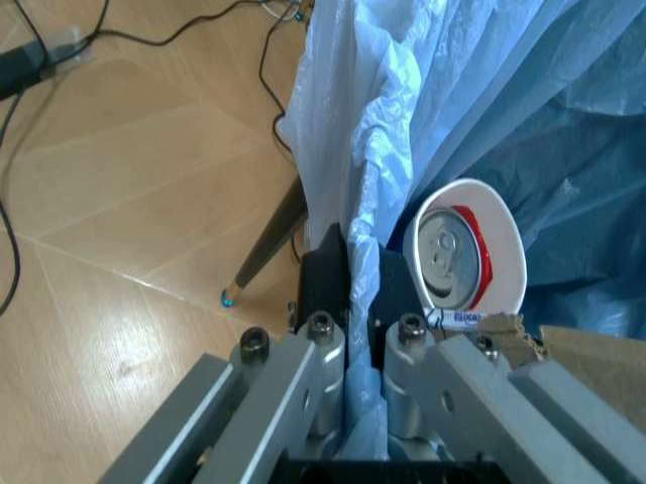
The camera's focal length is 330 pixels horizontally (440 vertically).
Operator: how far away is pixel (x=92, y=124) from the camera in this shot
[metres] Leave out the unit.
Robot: 0.714
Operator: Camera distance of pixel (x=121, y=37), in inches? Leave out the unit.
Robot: 31.3
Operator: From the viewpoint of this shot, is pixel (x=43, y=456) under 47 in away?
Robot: yes
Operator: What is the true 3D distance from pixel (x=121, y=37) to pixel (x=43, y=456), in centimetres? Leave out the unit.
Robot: 69.8
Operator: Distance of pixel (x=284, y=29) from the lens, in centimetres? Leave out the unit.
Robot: 102.5
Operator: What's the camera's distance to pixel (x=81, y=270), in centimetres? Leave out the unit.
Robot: 63.3
